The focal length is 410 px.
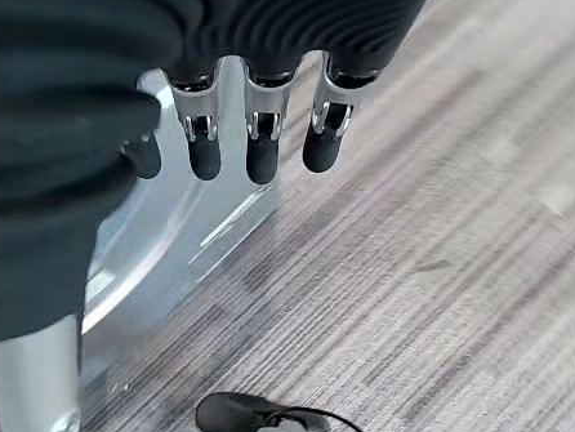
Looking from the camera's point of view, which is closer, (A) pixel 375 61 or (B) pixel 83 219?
(B) pixel 83 219

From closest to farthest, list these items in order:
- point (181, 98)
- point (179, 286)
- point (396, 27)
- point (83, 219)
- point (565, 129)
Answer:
1. point (83, 219)
2. point (396, 27)
3. point (181, 98)
4. point (179, 286)
5. point (565, 129)

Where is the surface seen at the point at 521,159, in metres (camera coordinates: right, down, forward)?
(0.352, -0.081, 0.698)

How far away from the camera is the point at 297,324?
0.598 metres

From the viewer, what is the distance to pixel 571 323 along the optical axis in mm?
616

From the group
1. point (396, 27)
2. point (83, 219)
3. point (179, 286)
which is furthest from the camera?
point (179, 286)

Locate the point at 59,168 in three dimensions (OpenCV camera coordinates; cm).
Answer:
(-3.1, -0.7, 5.4)

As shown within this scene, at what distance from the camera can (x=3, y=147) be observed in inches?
1.82

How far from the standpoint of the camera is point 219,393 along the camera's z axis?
1.774 feet

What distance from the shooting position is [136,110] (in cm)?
6.2

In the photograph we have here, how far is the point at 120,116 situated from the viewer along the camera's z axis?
0.196 ft

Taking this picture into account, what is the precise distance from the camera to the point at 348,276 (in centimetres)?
62.5

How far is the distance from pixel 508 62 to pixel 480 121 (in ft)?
0.394

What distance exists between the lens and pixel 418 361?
588 millimetres

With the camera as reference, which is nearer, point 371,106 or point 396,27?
point 396,27

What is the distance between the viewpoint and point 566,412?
57.8 cm

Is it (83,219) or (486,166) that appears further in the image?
(486,166)

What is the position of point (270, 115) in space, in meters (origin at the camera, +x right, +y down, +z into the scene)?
(-0.007, -0.039, 0.167)

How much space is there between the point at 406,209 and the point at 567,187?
23.6cm

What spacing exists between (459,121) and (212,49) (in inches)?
27.57

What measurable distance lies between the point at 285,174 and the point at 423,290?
0.869 ft

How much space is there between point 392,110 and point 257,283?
14.22 inches

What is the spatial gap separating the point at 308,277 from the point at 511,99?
1.420ft
